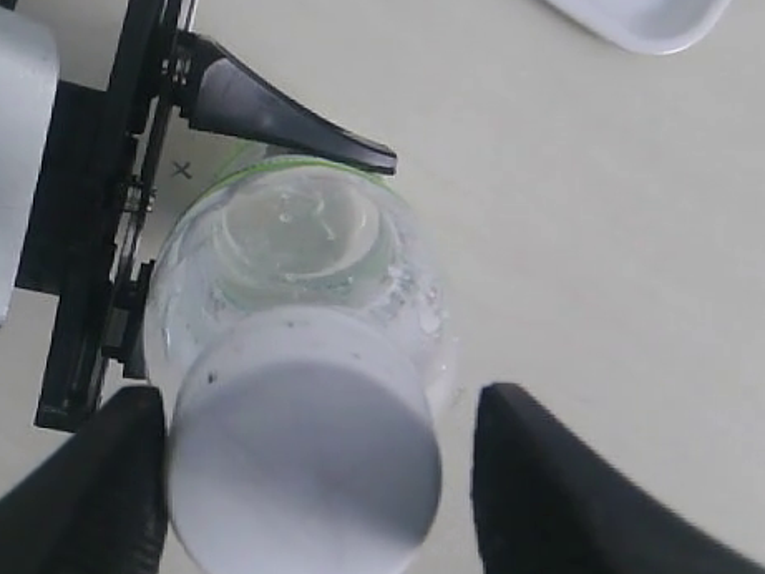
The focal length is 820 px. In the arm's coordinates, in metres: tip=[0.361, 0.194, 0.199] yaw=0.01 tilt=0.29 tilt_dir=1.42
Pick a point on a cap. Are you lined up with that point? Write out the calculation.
Cap: pixel (304, 483)
Spot straight below the gripper: (324, 448)
Offset right in the picture ≈ -0.005 m
Offset up in the picture ≈ 0.002 m
Picture right, in the arm's axes = (cos(yaw), sin(yaw)) = (cos(0.01), sin(0.01)) = (1.000, 0.010)
Picture up, in the arm's axes = (-sin(yaw), cos(yaw)) = (-0.010, 1.000)
Move = offset right × picture right + offset up × picture up = -0.005 × (1.000, 0.010) + 0.002 × (-0.010, 1.000) = (-0.005, 0.002) m
New position = tip + move = (0.361, 0.194) + (-0.005, 0.002) = (0.356, 0.196) m
Distance to move = √((-0.005)² + 0.002²) = 0.005 m
Lined up (within 0.02 m)? 0.005 < 0.02, so yes
